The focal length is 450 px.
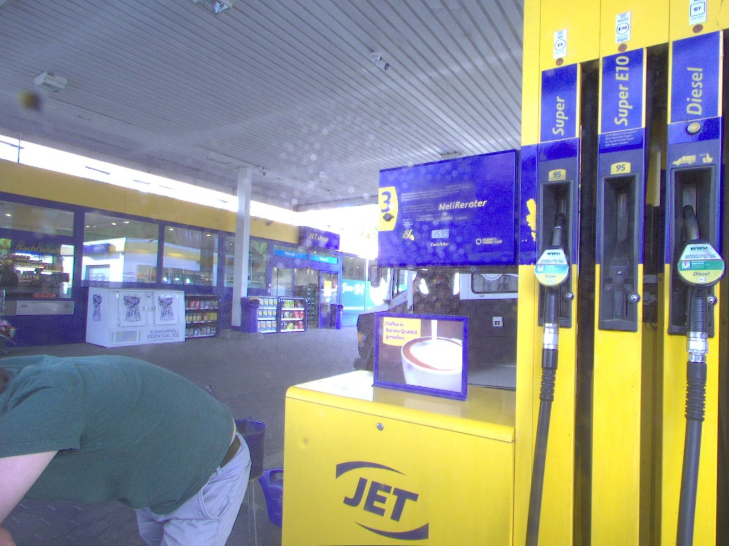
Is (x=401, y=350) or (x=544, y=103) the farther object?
(x=401, y=350)

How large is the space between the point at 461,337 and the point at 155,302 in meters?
7.67

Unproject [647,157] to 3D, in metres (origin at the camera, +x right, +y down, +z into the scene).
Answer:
(0.71, -0.28, 1.12)

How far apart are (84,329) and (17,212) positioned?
3.52 m

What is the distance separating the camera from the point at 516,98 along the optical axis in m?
1.18

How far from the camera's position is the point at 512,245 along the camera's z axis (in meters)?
1.20

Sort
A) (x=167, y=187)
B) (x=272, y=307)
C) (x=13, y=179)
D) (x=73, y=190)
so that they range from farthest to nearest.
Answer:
(x=167, y=187), (x=272, y=307), (x=73, y=190), (x=13, y=179)

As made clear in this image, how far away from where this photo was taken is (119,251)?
15071 mm

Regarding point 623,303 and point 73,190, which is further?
point 73,190

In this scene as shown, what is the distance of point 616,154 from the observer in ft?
4.23

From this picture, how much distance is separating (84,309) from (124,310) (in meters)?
1.00

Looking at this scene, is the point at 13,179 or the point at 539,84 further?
the point at 13,179

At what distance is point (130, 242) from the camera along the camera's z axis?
15673 mm

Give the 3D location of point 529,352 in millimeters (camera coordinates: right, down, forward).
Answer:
(1861, 865, 4995)

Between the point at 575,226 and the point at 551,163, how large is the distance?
0.28 meters

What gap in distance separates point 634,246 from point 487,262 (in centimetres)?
42

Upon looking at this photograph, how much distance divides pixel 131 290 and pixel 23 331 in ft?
6.71

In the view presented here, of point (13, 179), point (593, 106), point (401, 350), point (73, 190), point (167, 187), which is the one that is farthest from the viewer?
point (167, 187)

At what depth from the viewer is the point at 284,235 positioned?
14.8 m

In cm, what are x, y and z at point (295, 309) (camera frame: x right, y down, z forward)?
(-228, 117, 1475)

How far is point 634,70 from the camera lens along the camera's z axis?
3.48 ft

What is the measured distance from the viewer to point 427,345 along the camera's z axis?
611cm

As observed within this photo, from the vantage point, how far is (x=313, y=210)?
1741 centimetres
